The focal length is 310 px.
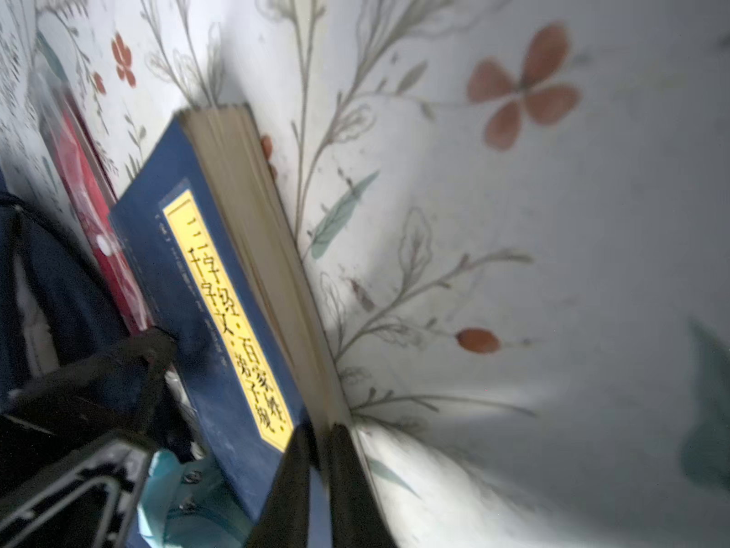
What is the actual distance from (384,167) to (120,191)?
0.160m

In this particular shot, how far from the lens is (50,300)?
0.678 feet

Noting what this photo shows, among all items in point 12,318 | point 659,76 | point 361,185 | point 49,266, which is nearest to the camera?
point 659,76

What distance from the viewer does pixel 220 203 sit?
0.074 meters

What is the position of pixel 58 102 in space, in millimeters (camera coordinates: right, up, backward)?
(-179, 94, -153)

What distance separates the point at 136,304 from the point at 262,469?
5.06 inches

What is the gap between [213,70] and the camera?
0.261 ft

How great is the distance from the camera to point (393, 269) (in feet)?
0.236

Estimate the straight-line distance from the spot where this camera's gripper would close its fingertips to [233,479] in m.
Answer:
0.121

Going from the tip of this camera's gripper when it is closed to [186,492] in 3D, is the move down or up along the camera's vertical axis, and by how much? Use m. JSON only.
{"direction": "down", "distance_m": 0.074}

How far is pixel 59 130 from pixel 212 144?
0.591 ft

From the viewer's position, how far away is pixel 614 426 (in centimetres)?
6.0

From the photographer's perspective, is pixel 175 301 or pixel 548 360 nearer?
pixel 548 360

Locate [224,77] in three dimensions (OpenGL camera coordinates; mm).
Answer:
(-39, 51, -79)

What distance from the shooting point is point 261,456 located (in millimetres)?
127

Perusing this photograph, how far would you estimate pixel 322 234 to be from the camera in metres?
0.080

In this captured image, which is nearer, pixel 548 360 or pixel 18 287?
pixel 548 360

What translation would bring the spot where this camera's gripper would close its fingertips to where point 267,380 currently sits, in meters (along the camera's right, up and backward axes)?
(-0.017, 0.016, -0.002)

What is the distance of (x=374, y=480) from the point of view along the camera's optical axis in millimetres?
107

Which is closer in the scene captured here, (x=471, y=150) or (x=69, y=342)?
(x=471, y=150)

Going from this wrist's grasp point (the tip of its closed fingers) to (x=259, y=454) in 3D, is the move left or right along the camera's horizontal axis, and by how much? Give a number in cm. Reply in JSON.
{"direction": "left", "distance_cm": 3.1}

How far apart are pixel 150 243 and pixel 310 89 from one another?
9.7 cm

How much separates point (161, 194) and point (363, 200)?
7.0 cm

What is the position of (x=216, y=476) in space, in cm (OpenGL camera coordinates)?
(-9.7, -12.3, -19.0)

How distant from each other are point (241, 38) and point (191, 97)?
3.0cm

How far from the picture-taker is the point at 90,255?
0.229 m

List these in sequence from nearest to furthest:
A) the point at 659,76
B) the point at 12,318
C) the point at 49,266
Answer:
the point at 659,76 → the point at 12,318 → the point at 49,266
